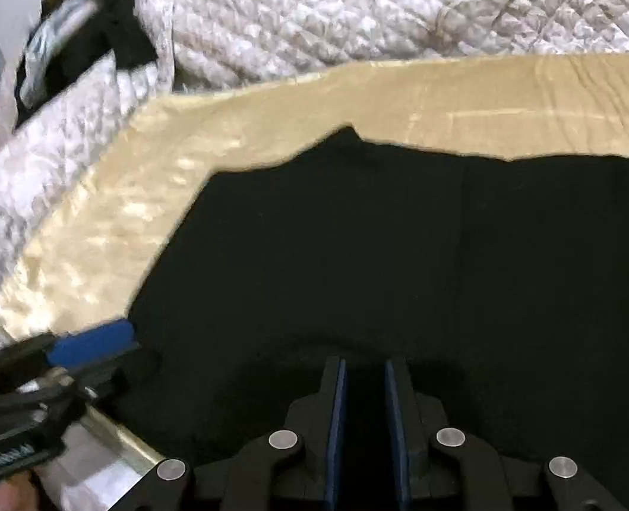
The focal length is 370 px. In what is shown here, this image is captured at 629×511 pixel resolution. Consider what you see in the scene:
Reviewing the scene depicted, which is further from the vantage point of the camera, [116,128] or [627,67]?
[116,128]

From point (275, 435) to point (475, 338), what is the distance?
79 mm

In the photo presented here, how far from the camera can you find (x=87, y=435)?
0.569ft

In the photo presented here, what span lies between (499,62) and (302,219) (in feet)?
0.966

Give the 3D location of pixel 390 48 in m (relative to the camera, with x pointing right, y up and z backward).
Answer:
(0.092, 0.277, -0.422)

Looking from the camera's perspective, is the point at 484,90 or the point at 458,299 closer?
the point at 458,299

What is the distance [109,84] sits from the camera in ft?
1.672

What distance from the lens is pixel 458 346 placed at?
0.118 metres

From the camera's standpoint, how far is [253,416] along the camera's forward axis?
0.436 ft

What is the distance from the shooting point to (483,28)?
1.169 ft

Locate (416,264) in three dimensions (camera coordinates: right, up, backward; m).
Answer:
(0.043, -0.003, -0.150)

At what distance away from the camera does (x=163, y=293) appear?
210mm

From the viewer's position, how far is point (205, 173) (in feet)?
1.187

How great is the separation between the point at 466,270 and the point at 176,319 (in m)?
0.149

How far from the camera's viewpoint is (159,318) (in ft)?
0.643

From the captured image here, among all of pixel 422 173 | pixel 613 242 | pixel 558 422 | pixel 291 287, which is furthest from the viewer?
pixel 422 173

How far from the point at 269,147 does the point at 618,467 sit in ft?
1.099

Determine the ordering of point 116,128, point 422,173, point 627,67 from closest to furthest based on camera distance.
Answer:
point 422,173
point 627,67
point 116,128

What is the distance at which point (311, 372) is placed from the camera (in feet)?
0.440

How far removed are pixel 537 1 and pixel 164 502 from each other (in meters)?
0.528

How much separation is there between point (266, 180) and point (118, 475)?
0.207 meters

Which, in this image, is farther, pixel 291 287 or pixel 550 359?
pixel 291 287

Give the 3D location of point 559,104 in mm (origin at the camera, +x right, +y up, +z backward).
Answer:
(185, 122, -219)
